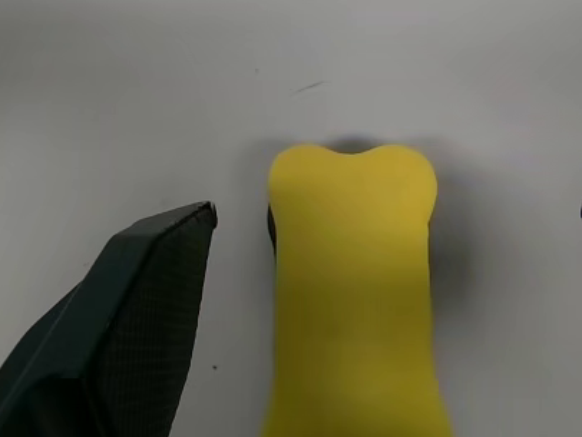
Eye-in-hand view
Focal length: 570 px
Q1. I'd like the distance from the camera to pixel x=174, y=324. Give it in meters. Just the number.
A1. 0.086

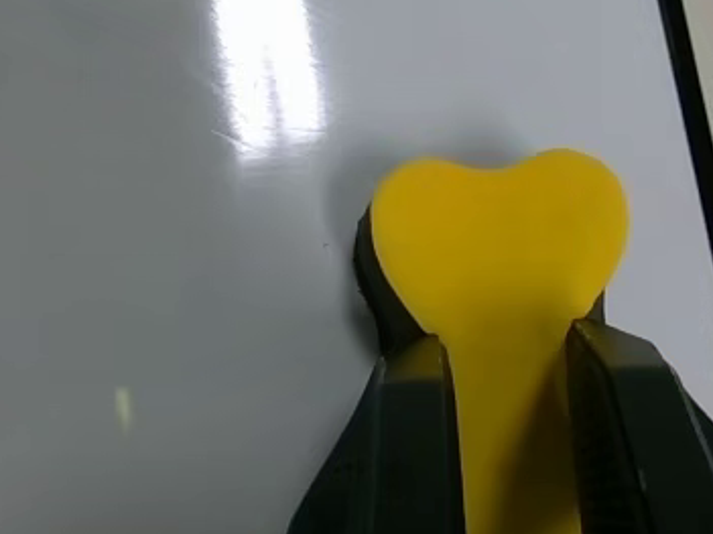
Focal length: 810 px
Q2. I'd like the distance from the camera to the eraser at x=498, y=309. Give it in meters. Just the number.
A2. 0.096

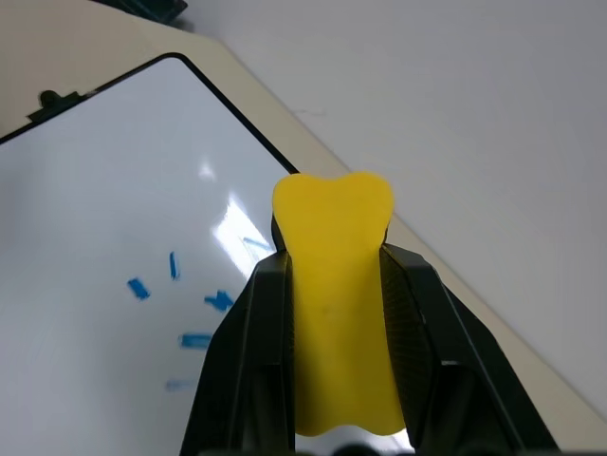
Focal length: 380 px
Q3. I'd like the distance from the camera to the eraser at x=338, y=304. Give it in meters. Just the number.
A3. 0.092

